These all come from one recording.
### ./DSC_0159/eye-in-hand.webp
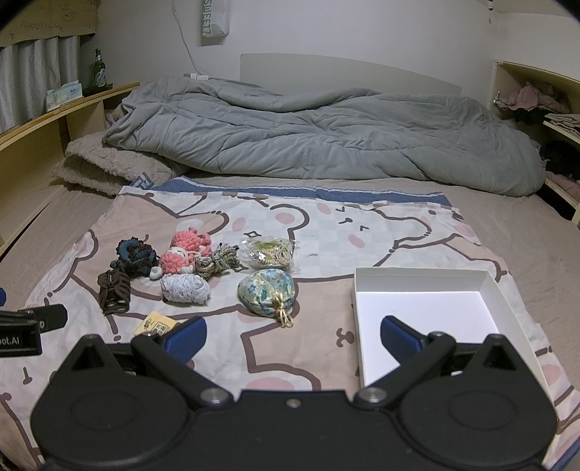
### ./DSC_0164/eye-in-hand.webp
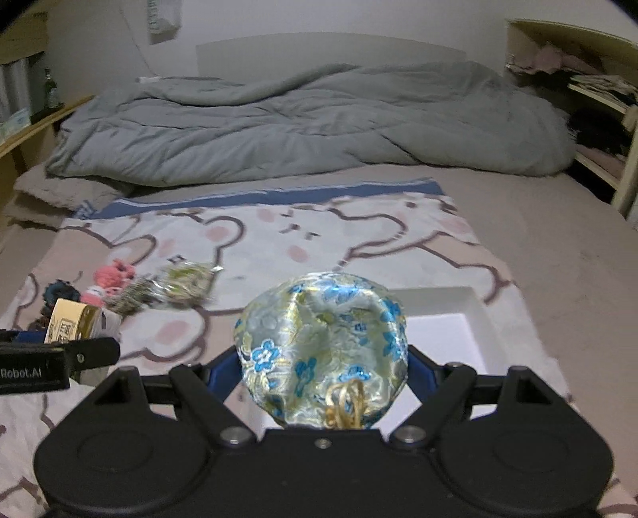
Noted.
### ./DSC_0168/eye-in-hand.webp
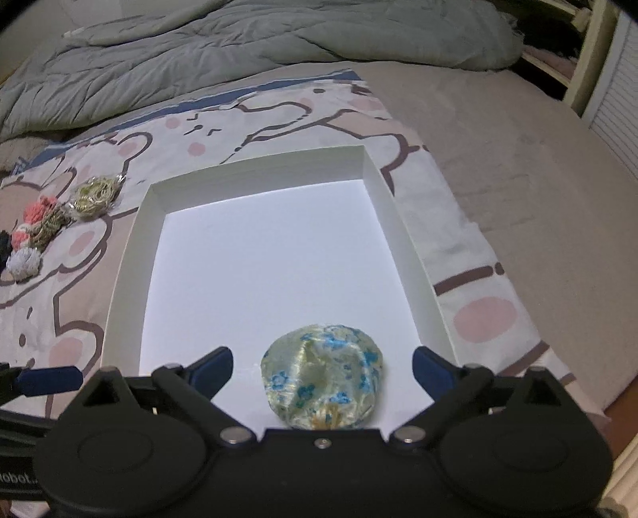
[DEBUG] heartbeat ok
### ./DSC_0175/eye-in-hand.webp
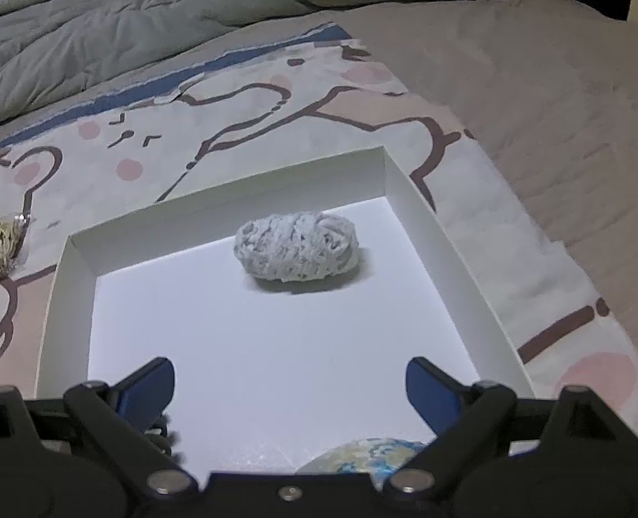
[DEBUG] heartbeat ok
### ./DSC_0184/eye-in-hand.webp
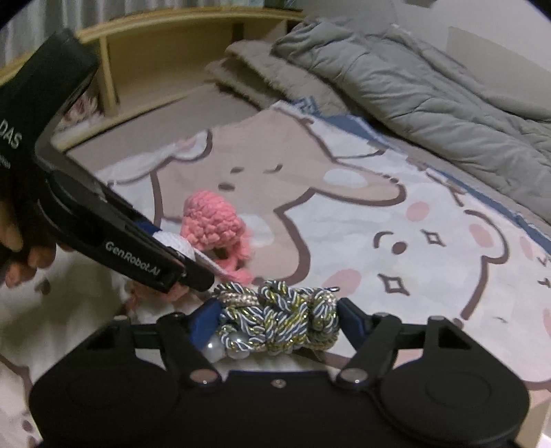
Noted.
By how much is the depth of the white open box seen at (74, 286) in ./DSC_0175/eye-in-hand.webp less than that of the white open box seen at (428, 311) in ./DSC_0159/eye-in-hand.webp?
4.8 inches
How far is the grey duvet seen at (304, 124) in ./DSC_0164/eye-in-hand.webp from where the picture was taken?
~29.6 inches
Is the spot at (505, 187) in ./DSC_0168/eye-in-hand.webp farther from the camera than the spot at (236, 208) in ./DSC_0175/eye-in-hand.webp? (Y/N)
Y
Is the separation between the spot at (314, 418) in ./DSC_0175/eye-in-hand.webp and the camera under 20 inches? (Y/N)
Y
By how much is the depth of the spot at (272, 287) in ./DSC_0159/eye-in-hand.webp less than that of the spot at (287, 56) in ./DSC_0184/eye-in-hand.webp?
5.2 inches
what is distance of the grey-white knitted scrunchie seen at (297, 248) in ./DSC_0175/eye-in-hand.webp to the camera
~10.4 inches
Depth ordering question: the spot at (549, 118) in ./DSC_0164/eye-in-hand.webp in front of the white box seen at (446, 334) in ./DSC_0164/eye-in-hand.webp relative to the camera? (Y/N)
N
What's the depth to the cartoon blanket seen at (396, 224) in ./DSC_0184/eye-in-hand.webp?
~11.5 inches
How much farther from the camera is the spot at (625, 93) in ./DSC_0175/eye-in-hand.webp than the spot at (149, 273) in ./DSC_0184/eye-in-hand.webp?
13.7 inches
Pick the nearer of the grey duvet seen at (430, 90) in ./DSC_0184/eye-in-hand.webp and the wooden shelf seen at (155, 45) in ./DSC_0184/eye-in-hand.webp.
The grey duvet
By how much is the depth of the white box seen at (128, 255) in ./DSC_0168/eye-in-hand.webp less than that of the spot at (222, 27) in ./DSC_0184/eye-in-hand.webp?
21.1 inches
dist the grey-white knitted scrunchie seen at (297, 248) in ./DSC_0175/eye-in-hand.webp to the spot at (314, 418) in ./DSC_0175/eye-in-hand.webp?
~4.2 inches
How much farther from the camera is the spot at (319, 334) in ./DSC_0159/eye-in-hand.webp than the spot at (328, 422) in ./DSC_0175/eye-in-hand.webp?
5.7 inches
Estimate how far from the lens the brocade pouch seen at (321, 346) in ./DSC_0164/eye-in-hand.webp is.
~4.4 inches
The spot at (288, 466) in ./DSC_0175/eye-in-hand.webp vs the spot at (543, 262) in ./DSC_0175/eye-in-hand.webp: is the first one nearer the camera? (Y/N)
Y
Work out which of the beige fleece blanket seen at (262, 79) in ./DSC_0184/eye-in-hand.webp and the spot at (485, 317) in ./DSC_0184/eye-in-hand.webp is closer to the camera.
The spot at (485, 317) in ./DSC_0184/eye-in-hand.webp
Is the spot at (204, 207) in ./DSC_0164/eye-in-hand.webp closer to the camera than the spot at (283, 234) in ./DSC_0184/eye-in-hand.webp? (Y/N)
N
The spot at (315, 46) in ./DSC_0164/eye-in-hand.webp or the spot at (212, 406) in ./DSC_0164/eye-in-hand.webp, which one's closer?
The spot at (212, 406) in ./DSC_0164/eye-in-hand.webp
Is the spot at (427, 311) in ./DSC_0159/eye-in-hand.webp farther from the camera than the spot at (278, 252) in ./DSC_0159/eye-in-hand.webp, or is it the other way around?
The spot at (278, 252) in ./DSC_0159/eye-in-hand.webp
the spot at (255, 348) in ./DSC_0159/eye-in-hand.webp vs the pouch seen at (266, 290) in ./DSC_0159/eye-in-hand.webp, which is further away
The pouch seen at (266, 290) in ./DSC_0159/eye-in-hand.webp
